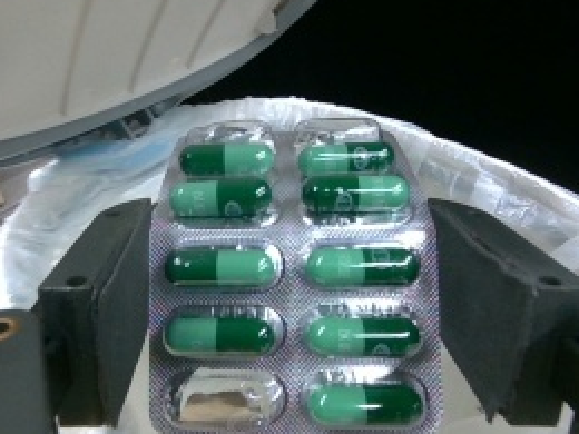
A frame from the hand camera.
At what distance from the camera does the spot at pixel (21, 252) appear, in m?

0.162 m

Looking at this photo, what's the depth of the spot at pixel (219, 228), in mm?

95 mm

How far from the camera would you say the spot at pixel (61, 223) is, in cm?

18.5 cm

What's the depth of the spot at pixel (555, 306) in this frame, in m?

0.072 m

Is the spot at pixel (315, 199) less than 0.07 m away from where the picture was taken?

No

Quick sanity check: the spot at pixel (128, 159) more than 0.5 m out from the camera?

No

